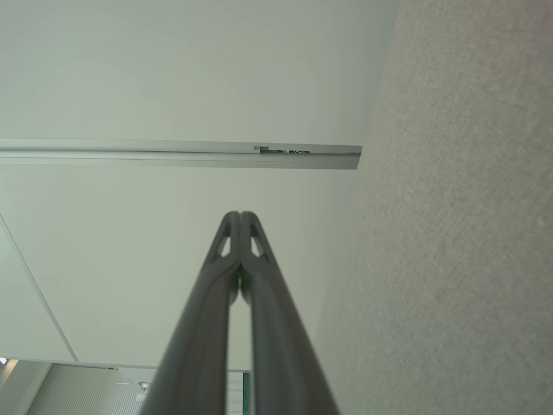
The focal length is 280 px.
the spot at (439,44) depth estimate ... 0.227 metres.
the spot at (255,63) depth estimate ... 0.574 metres.
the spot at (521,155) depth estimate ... 0.158 metres.
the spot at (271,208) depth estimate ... 0.778 metres.
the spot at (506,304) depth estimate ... 0.165 metres.
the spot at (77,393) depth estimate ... 2.182 metres.
